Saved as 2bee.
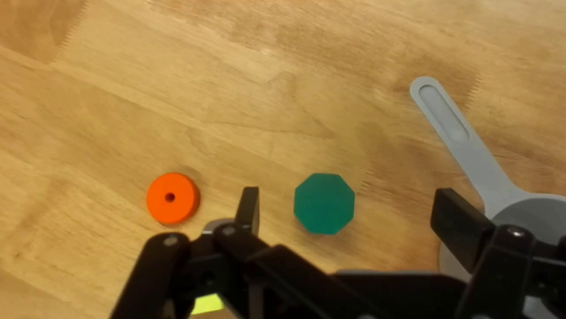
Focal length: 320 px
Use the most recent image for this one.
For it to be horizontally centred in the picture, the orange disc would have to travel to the right.
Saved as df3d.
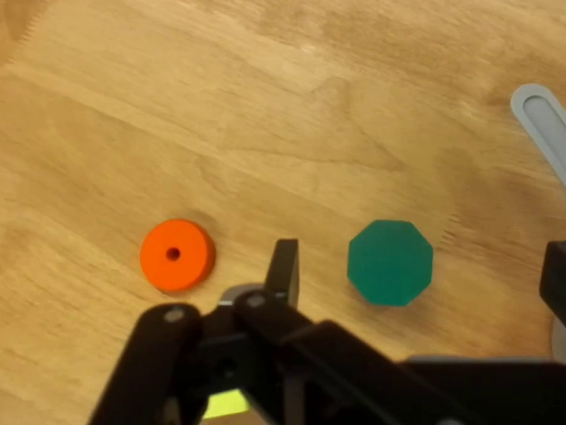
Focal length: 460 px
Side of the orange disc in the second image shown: left.
